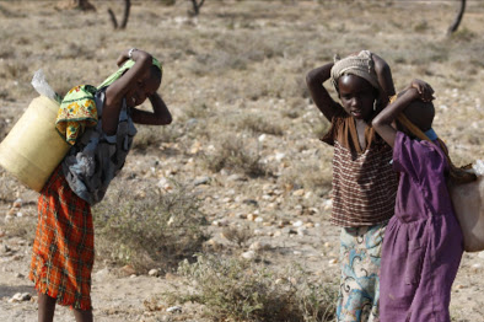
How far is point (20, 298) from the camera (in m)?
10.492
